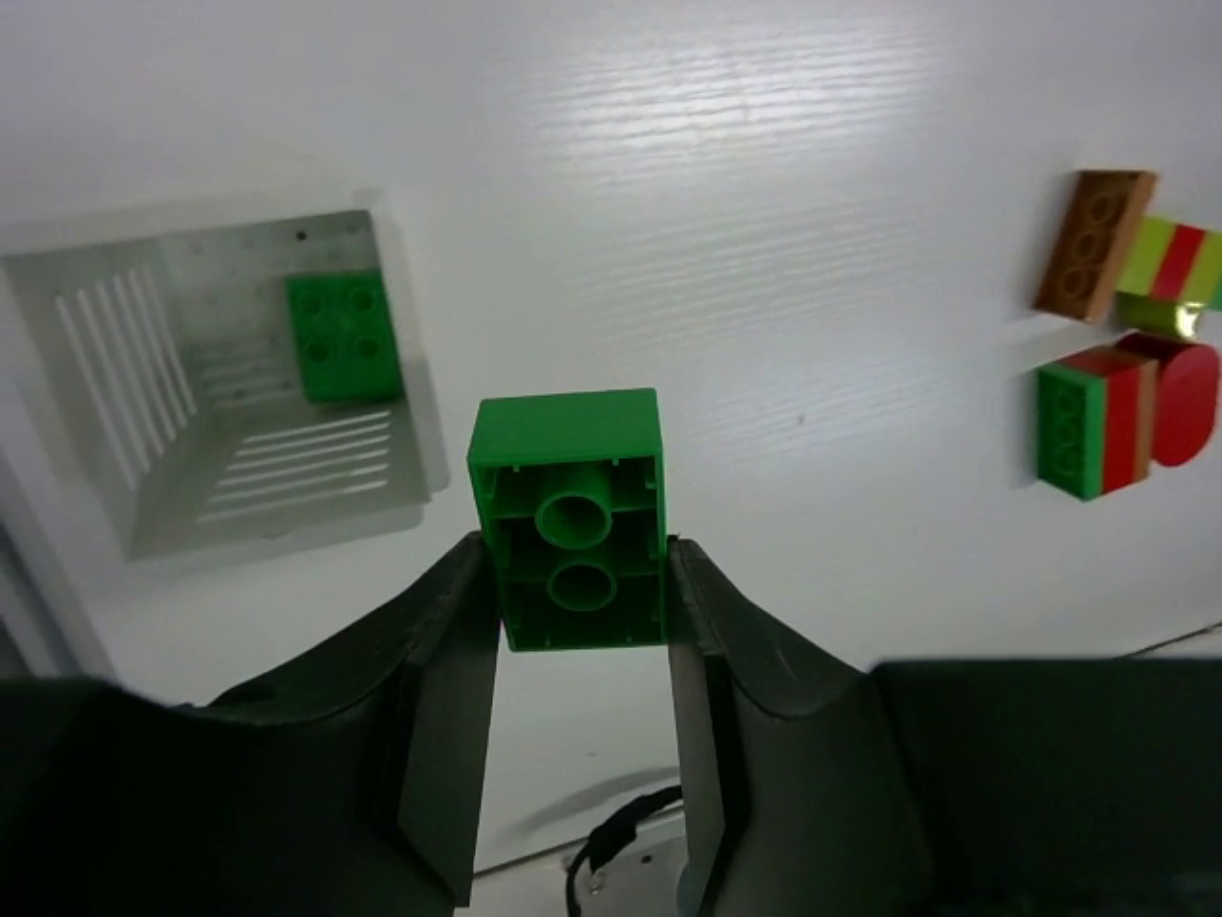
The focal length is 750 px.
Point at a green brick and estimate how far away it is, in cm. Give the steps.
Pixel: (1072, 400)
Edge pixels: (1037, 431), (1104, 431)
Apparent size = 1104 - 1037 = 67 px
Actual size ~ 3.1 cm
Distance = focal length * actual size / apparent size = 750 * 3.1 / 67 = 34.7 cm
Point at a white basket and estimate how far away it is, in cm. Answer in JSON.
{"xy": [149, 335], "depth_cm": 22.3}
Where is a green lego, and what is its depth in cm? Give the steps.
Pixel: (566, 467)
Edge pixels: (481, 526), (662, 516)
Apparent size = sqrt((662 - 481)**2 + (526 - 516)**2) = 181 px
Actual size ~ 3.2 cm
Distance = focal length * actual size / apparent size = 750 * 3.2 / 181 = 13.3 cm
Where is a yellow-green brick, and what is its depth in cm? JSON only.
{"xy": [1156, 230], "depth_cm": 31.5}
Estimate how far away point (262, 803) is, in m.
0.052
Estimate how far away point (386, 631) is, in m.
0.095
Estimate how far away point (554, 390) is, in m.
0.303
